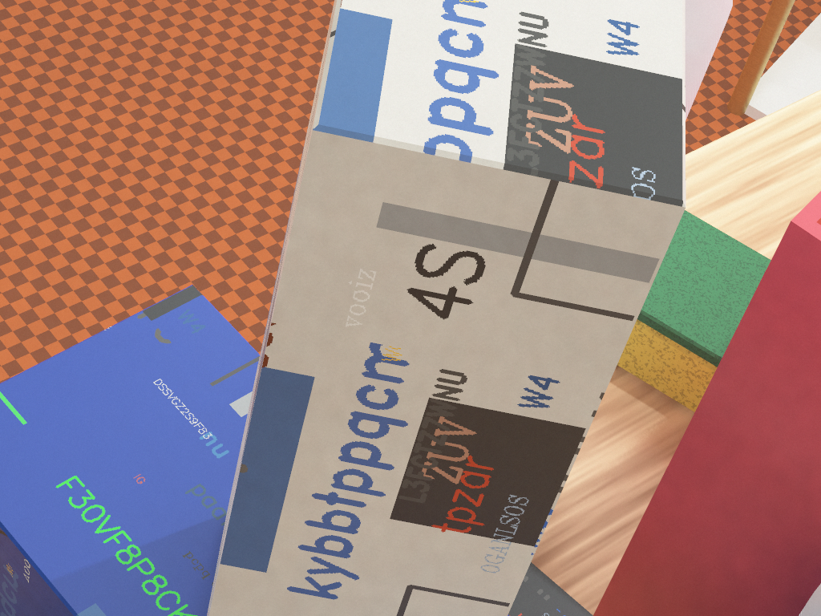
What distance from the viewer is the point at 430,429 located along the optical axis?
377mm

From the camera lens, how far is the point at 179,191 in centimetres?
182.2

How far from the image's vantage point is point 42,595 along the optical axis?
507 millimetres

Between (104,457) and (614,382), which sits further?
(614,382)

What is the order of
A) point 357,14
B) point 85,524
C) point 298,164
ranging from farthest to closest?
point 298,164 > point 85,524 > point 357,14

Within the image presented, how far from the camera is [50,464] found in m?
0.52

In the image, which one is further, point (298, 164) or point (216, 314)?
point (298, 164)

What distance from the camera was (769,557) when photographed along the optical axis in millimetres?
615

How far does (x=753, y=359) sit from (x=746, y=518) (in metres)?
0.07

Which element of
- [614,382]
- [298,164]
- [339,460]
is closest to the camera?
[339,460]

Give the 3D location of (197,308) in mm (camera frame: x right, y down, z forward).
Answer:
(-64, 0, 570)

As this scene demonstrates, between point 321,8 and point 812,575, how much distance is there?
150.2 centimetres

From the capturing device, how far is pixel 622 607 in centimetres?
67.9

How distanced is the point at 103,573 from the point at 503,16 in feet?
0.73

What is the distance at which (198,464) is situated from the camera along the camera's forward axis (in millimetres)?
534

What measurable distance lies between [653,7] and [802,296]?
20.7 cm

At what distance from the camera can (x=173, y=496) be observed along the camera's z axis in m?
0.53

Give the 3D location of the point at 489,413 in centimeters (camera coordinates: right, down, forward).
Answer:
(1.5, 2.1, 37.2)

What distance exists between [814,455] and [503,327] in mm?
252

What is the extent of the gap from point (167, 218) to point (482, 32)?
1.47m

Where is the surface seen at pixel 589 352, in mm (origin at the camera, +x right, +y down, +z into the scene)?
(34, 8, 356)

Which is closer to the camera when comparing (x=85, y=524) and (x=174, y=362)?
(x=85, y=524)

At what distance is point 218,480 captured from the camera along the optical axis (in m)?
0.53
